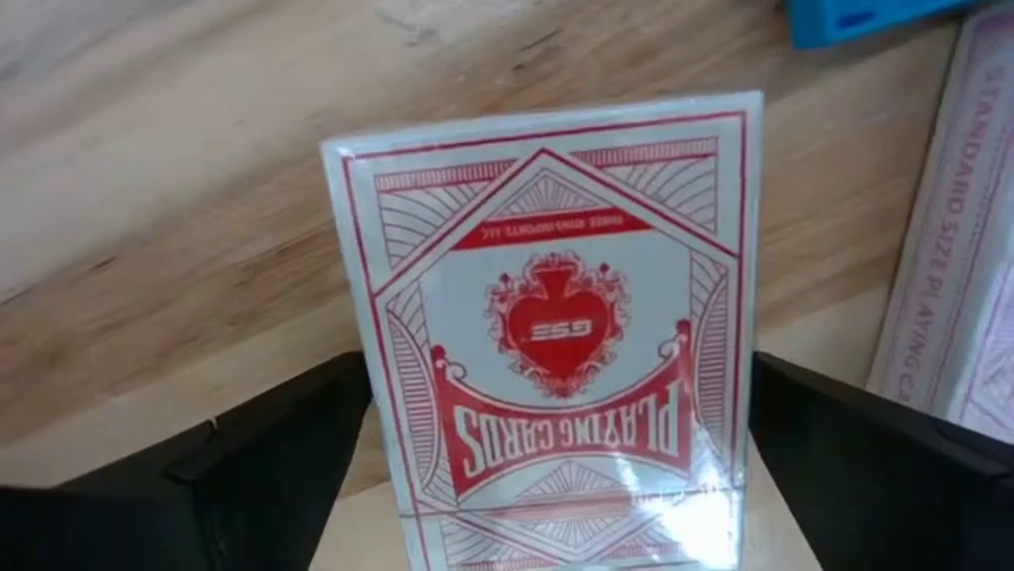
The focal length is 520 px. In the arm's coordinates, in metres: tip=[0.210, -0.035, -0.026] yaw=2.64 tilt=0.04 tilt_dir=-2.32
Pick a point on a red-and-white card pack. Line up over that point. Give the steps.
Red-and-white card pack: at (547, 341)
Spot straight below the gripper: (557, 380)
Offset right in the picture ~ -0.004 m
Offset up in the picture ~ 0.018 m
Picture right, in the arm's axes = (cos(yaw), sin(yaw)) = (cos(2.64), sin(2.64)) = (-0.877, 0.481)
Picture up, in the arm's axes = (-sin(yaw), cos(yaw)) = (-0.481, -0.877)
Move = offset right * picture right + offset up * picture up = -0.004 * (-0.877, 0.481) + 0.018 * (-0.481, -0.877) = (-0.005, -0.018) m
Target = tip + move = (0.210, -0.035) + (-0.005, -0.018) = (0.205, -0.053) m
Length of the move = sqrt((-0.005)**2 + (-0.018)**2) = 0.019 m
Already lined up (within 0.02 m)? 0.019 < 0.02, so yes
